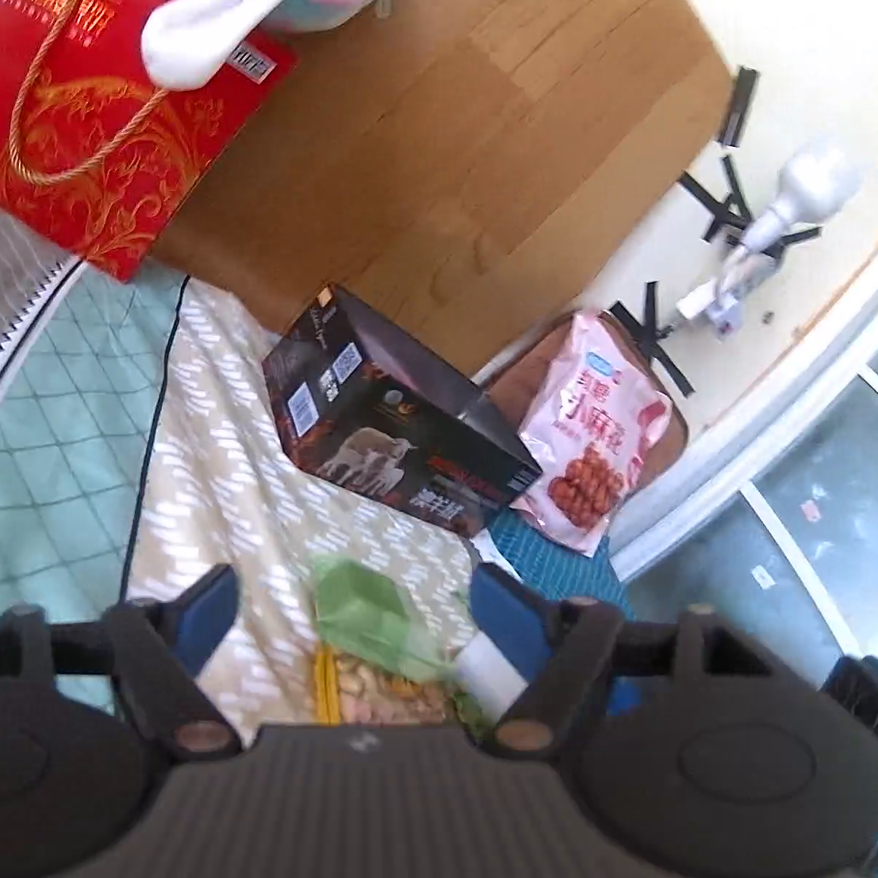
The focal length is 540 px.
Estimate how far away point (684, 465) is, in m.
0.749
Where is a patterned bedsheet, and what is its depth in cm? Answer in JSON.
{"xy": [220, 457], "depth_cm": 28.9}
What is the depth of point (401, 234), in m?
0.469
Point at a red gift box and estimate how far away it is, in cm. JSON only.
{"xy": [95, 108], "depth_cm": 26.2}
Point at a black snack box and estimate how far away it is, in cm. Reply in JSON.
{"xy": [393, 421], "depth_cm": 33.7}
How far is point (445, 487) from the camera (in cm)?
39.6
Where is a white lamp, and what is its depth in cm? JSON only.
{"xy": [787, 202], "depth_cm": 38.5}
